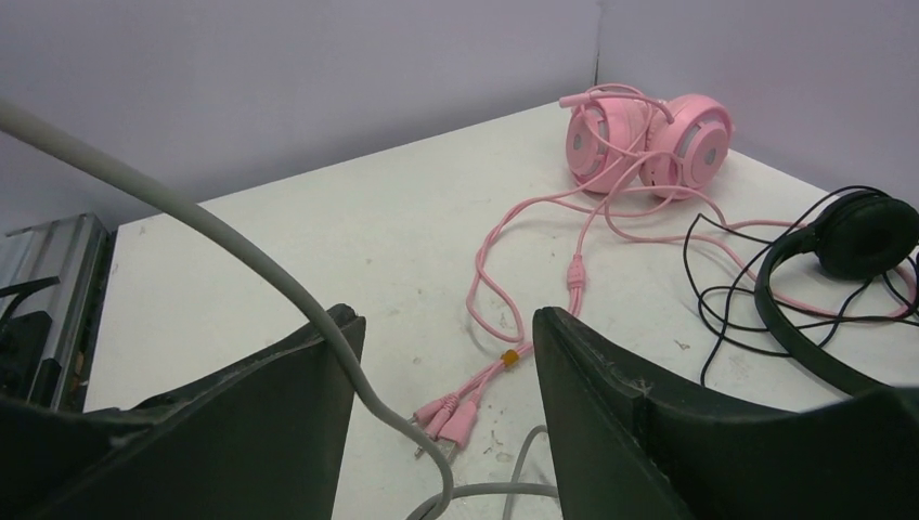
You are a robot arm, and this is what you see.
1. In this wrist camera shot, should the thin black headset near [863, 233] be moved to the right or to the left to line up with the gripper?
left
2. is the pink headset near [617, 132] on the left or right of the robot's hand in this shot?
right
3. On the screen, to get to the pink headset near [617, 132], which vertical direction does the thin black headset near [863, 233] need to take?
up
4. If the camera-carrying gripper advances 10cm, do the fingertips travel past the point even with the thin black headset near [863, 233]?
no
